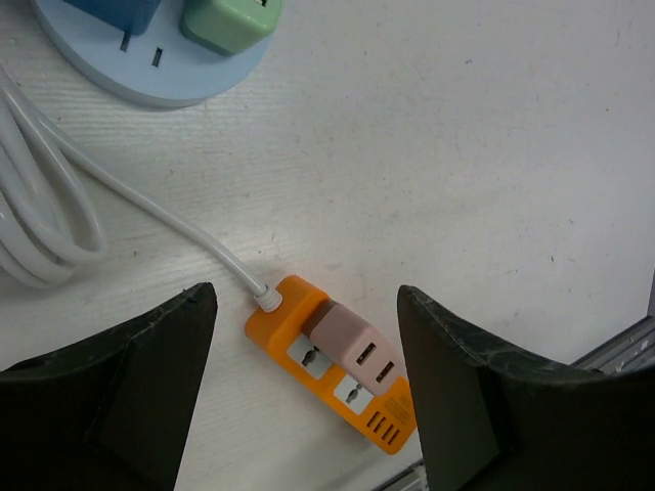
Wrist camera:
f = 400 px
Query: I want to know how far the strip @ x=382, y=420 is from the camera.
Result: Depth: 285 millimetres.
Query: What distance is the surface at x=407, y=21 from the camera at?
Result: 263 millimetres.
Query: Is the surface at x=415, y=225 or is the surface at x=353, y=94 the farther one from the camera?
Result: The surface at x=415, y=225 is more distant.
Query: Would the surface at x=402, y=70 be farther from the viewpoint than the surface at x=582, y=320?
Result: no
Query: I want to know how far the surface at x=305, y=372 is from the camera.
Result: About 241 millimetres.
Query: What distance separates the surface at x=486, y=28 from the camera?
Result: 302 millimetres or so.
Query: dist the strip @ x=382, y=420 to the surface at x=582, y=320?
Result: My estimate is 347 millimetres.
